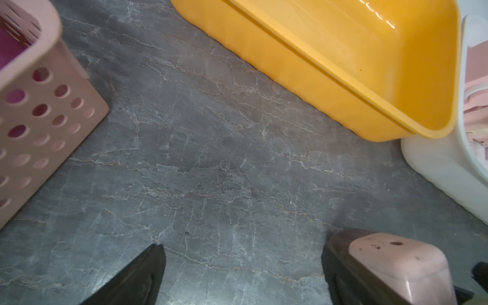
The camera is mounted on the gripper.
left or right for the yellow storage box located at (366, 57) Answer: That's right.
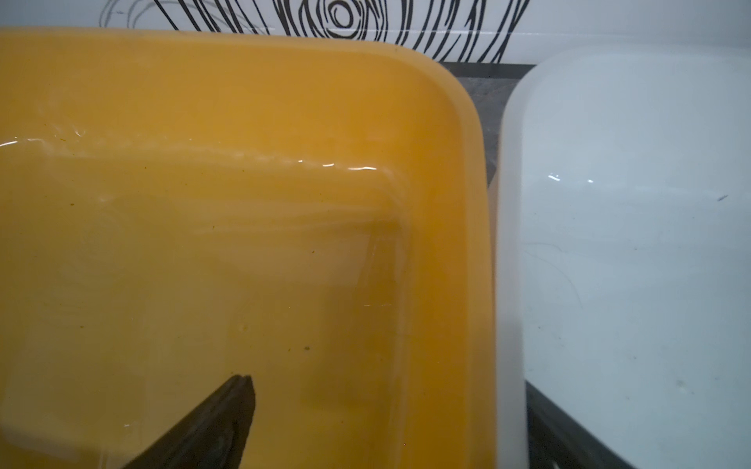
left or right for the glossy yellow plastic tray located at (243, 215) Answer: That's left.
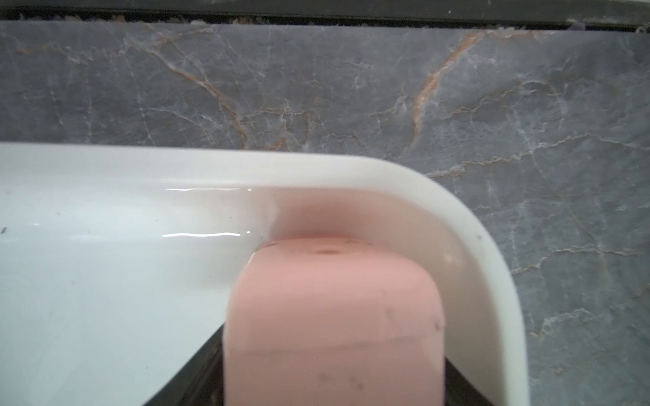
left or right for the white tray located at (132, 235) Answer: That's left.
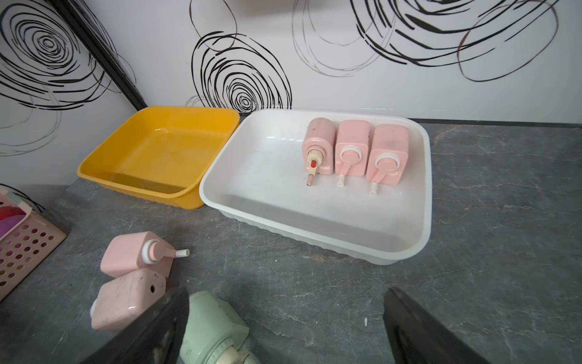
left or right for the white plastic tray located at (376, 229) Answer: That's right.
